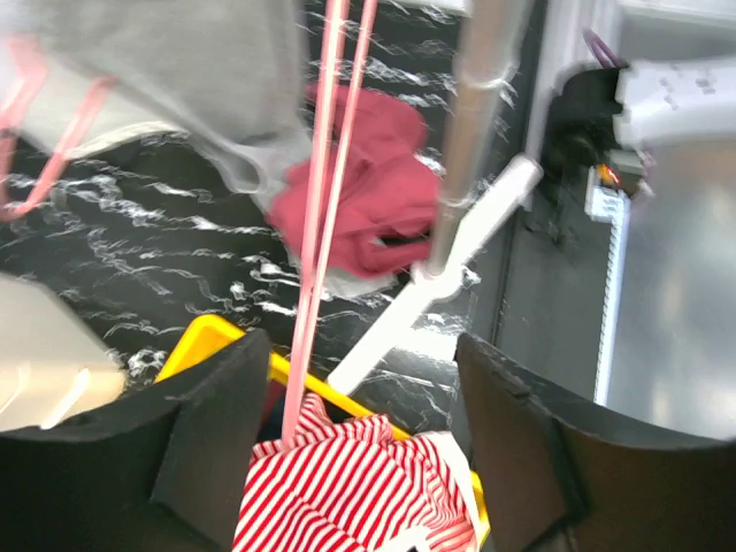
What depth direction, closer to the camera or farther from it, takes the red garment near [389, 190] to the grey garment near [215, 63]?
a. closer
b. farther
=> a
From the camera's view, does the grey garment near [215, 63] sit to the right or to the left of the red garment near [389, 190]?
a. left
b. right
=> a
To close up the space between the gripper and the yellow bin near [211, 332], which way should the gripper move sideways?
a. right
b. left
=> b
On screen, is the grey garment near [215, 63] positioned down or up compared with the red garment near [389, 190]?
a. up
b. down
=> a
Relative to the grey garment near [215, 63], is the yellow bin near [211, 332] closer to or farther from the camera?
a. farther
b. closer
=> a
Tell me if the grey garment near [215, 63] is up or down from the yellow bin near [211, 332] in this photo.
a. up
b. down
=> a
